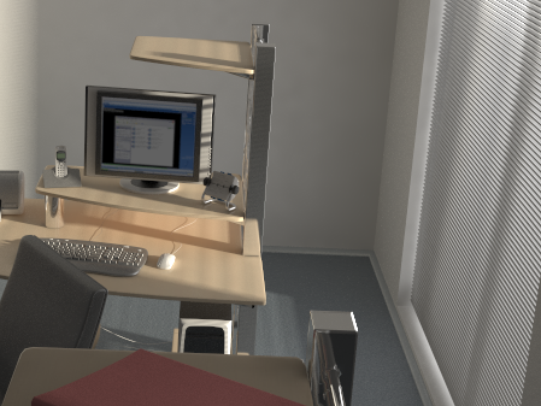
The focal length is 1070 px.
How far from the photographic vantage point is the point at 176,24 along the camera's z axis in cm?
575

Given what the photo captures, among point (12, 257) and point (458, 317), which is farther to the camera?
point (458, 317)

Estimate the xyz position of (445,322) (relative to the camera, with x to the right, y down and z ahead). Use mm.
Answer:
(763, 519, 4707)

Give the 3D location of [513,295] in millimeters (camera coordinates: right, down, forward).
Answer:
(842, 319, 3727)

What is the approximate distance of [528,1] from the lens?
375 cm

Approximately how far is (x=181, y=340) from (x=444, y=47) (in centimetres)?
189

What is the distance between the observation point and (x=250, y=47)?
171 inches

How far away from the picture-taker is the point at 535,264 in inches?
139

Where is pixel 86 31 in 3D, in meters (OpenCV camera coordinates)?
(-1.00, -0.93, 5.74)

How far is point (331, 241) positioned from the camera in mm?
6220

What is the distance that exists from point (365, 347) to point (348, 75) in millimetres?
1583

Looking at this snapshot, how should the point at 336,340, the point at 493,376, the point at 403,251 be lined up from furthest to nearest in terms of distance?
1. the point at 403,251
2. the point at 493,376
3. the point at 336,340

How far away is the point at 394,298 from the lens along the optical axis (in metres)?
5.56

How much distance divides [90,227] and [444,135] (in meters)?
1.66

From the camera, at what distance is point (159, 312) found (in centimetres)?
534

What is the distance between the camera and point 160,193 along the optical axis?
433 cm

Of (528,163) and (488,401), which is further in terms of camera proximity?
(488,401)

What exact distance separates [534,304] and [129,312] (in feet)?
7.86

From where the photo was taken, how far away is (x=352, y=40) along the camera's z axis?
5829mm

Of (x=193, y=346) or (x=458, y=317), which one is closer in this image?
(x=193, y=346)

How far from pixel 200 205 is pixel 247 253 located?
0.27m

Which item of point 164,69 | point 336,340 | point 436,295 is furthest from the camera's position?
point 164,69

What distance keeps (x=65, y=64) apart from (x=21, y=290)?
268 centimetres
